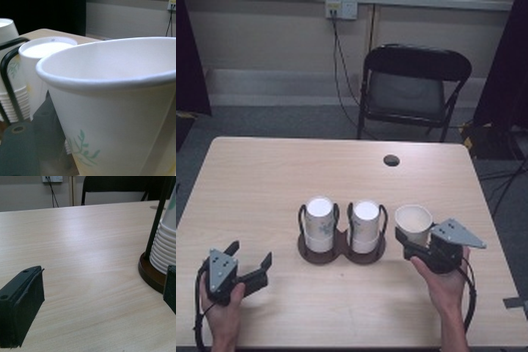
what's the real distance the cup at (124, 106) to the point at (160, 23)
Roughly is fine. 62 in
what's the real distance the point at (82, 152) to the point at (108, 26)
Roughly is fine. 69 in
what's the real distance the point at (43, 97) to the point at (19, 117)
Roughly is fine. 2 in
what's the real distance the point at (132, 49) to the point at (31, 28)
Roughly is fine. 52 in
